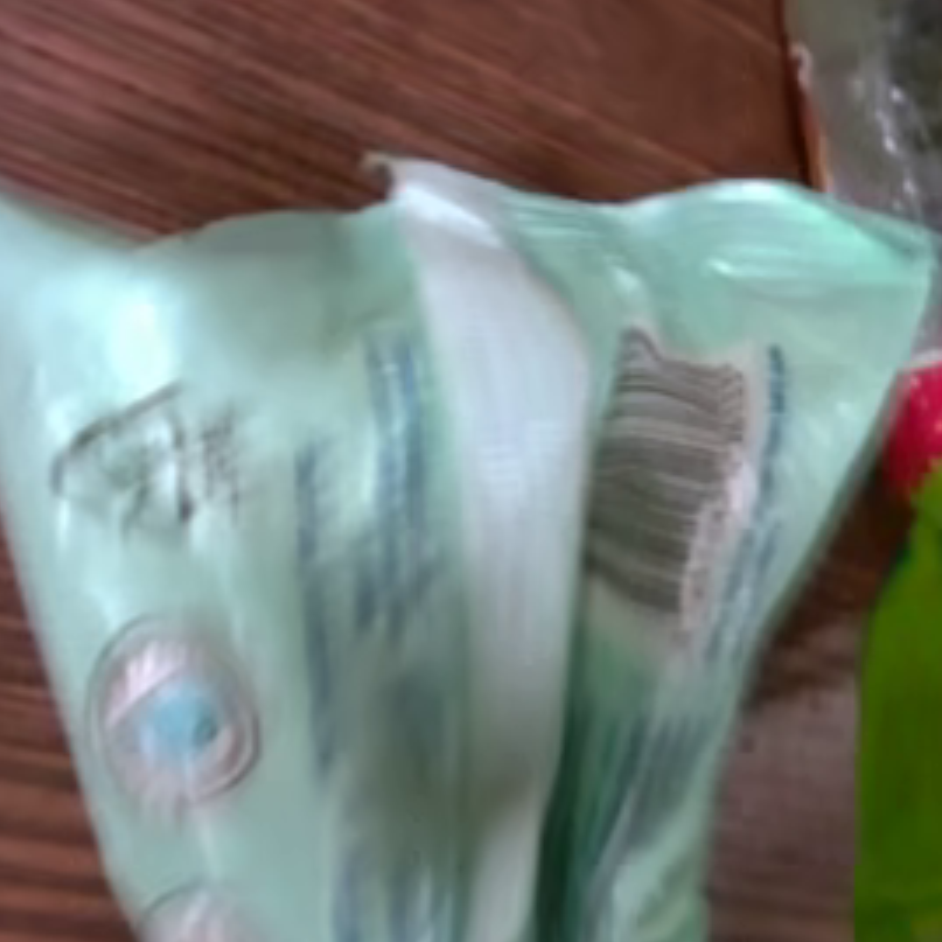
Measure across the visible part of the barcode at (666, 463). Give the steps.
Actual span ≈ 2.0 cm
Edges: (633, 604), (691, 362)
Apparent span = √((691 - 633)² + (604 - 362)²) = 249 px
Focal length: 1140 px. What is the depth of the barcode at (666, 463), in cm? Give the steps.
Depth = focal length × actual span / apparent span = 1140 × 2.0 / 249 = 9.2 cm
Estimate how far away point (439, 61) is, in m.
0.107
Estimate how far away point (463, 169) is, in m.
0.111
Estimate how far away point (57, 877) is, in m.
0.114
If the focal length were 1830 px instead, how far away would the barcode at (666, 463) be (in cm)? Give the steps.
Depth = focal length × actual span / apparent span = 1830 × 2.0 / 249 = 14.7 cm
